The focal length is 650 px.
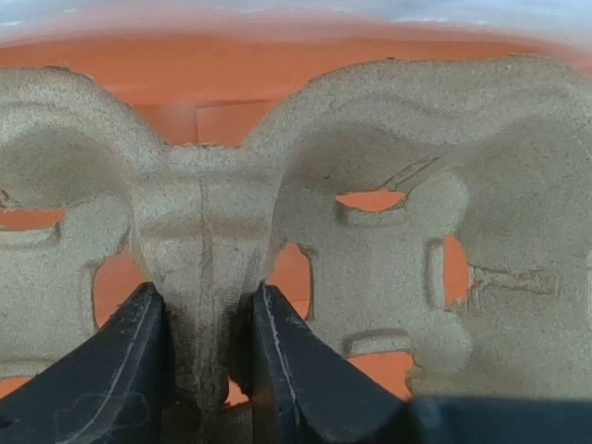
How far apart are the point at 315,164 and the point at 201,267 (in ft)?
0.167

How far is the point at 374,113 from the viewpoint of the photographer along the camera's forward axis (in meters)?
0.140

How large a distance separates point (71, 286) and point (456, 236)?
107 millimetres

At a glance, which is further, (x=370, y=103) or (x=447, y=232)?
(x=447, y=232)

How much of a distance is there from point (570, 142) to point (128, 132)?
102mm

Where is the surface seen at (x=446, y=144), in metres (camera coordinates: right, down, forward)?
(0.033, -0.017, 0.150)

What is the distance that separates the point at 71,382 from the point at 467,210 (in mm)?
130

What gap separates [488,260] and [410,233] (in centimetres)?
2.2

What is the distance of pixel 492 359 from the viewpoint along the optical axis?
18.2 cm

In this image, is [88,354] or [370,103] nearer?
[88,354]

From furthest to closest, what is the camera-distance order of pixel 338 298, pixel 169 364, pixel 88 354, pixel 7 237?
1. pixel 338 298
2. pixel 7 237
3. pixel 169 364
4. pixel 88 354

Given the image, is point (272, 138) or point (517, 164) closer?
point (272, 138)

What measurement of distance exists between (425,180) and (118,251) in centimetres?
8.6

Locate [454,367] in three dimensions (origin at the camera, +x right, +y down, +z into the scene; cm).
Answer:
(4.3, 4.1, 18.8)

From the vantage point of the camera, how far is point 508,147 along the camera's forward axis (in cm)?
16.6

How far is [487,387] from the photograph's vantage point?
0.184 meters

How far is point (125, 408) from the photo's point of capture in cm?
7.9

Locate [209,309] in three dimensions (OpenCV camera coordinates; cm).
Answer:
(-1.7, 1.7, 12.4)

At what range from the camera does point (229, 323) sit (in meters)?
0.126

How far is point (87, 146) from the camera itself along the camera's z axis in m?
0.133

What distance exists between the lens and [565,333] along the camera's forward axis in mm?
168

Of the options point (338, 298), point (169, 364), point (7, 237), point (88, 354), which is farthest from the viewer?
point (338, 298)

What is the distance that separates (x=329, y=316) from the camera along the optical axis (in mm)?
180
